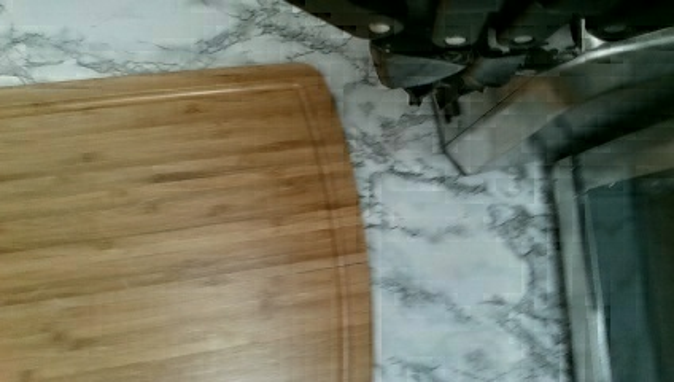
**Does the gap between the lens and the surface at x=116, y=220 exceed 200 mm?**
Yes.

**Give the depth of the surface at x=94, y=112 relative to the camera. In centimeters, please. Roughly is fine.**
37 cm.

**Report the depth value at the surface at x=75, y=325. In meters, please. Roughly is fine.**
0.34 m.

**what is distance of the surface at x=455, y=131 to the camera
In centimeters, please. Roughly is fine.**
37 cm.

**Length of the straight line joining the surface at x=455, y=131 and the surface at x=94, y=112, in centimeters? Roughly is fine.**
27 cm.

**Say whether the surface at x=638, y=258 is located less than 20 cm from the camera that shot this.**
No.

